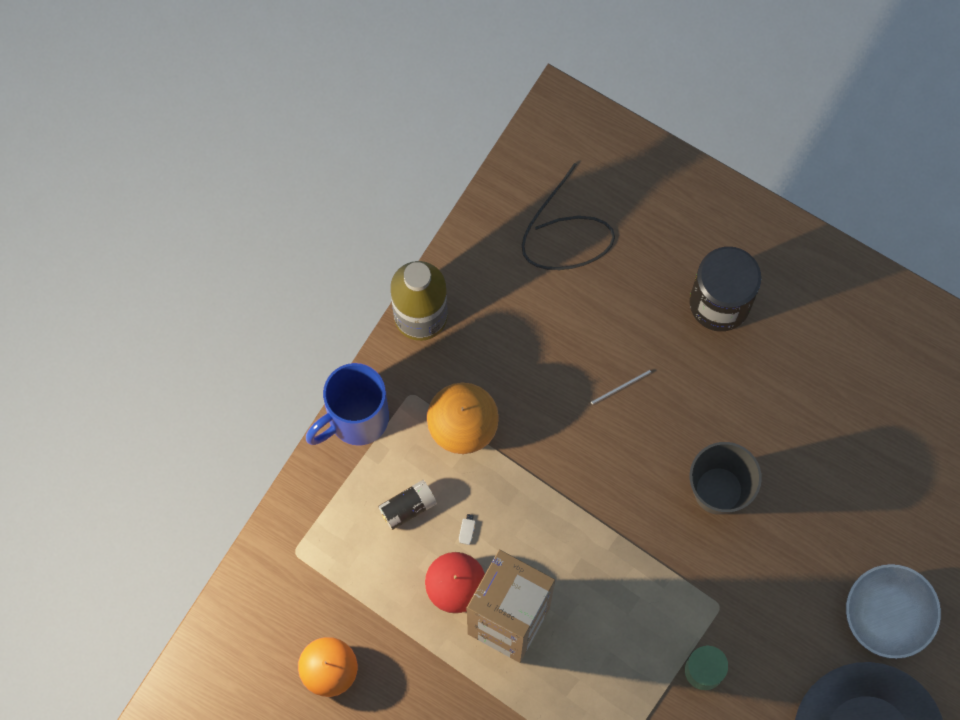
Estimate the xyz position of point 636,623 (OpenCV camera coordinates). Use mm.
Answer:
(181, 305, 2581)

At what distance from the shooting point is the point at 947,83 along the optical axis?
11.180 ft

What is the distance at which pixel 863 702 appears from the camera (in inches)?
100.61

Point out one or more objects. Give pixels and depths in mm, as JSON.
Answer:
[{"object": "can", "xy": [725, 288], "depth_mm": 2575}, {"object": "bottle", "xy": [419, 300], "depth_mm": 2550}]

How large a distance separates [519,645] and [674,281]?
20.33 inches

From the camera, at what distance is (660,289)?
268.9 cm

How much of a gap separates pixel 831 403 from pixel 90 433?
45.78 inches

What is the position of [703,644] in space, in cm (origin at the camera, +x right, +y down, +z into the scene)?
(25.8, 32.9, 257.7)

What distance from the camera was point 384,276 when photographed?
10.913 ft

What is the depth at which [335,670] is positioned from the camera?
2.509 m

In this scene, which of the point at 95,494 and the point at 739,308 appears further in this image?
the point at 95,494

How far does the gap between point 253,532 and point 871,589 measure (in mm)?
723

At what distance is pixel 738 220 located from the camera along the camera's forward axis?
8.899 feet

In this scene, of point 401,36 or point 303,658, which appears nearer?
point 303,658

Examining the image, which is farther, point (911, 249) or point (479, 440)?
point (911, 249)

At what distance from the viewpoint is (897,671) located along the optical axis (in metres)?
2.553

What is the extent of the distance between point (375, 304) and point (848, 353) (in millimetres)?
883

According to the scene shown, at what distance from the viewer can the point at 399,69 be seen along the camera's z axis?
341.3 cm
